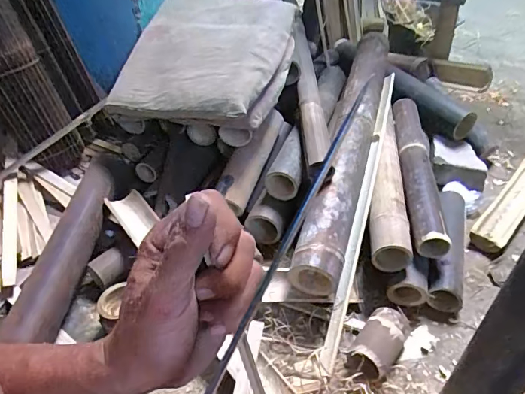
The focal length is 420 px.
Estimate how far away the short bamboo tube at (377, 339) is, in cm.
66.3
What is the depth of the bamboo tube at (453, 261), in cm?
83.2
